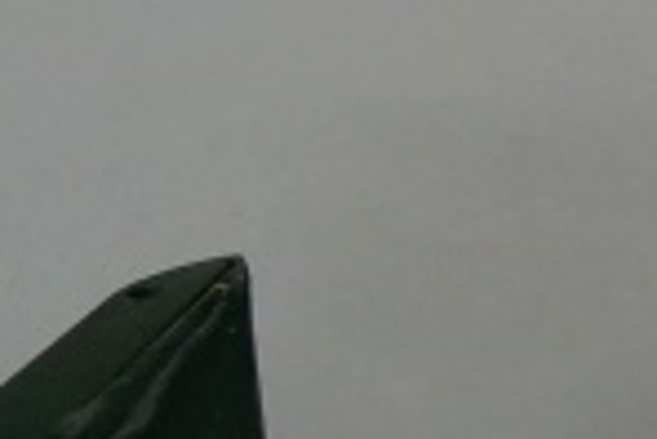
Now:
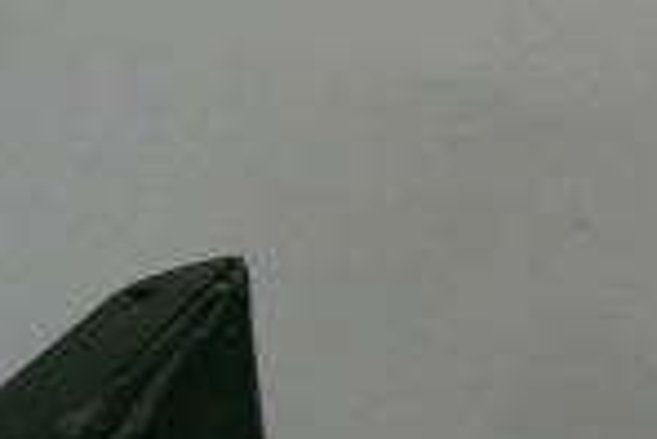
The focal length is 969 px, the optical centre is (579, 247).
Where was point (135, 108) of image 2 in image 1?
[262, 158]
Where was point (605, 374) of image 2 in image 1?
out of view
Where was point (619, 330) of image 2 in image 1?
out of view
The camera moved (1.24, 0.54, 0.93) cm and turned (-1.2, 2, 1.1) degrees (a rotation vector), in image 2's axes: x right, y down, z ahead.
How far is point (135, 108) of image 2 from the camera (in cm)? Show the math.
Match in image 1: (262, 158)
Lens distortion: small
With the camera's turn undone = (262, 158) rotated by (1.2, -2, -1.1) degrees = (222, 143)
Shift in x = 222 - 135 = 87 px
Pixels from centre = 222 - 579 = -357 px
Depth = (focal length · move right - pixels from centre · move ahead) / shift = (969 · 1.24 - (-357) · 0.93) / 87 = (1201.56 - (-332.01)) / 87 = 1533.57 / 87 = 17.6 cm
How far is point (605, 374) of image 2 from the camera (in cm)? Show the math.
Match in image 1: out of view, so can't triangulate
Depth ≈ 14.7 cm
